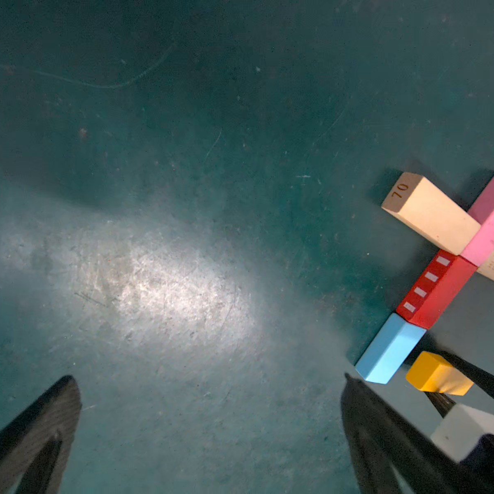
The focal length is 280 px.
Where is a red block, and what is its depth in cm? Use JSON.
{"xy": [448, 273], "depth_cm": 19.8}
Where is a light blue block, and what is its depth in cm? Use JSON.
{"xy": [398, 336], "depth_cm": 21.3}
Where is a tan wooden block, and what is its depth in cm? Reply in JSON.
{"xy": [415, 201], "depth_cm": 16.6}
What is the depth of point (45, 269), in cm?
14.3
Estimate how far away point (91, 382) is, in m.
0.176
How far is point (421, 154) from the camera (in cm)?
17.1
